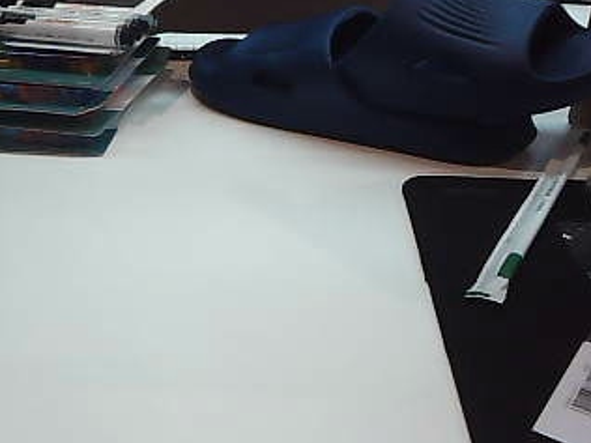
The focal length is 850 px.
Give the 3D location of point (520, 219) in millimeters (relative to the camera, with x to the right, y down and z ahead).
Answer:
(127, -1, 491)

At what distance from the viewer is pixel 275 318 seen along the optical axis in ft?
1.356

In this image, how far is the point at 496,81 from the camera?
1.787 feet

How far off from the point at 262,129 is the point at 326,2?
192 mm

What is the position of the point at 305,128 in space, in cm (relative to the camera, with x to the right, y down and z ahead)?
(0.7, -6.8, 61.4)

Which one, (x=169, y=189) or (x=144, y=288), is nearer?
(x=144, y=288)

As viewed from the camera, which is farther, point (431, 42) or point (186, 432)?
point (431, 42)

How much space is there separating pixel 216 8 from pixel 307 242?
13.98 inches

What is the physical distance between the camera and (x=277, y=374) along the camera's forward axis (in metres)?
0.376

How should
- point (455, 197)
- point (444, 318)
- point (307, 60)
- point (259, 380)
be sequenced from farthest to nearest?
point (307, 60), point (455, 197), point (444, 318), point (259, 380)

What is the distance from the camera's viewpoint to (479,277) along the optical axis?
0.439 meters

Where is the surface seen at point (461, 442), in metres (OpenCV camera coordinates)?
(0.065, 0.087, 0.345)

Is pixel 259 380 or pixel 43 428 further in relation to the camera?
pixel 259 380

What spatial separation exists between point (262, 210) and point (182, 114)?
0.167m

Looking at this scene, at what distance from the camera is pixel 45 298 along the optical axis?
1.389 feet

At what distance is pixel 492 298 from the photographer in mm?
422

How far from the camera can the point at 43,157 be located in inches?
22.42

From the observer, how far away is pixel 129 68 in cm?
63.1

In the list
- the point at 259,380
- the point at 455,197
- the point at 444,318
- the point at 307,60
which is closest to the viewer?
the point at 259,380

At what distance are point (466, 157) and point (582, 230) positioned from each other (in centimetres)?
11.1

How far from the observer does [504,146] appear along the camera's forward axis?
1.906 feet

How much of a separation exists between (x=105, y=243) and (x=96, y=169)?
0.100 meters

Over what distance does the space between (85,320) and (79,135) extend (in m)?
0.211
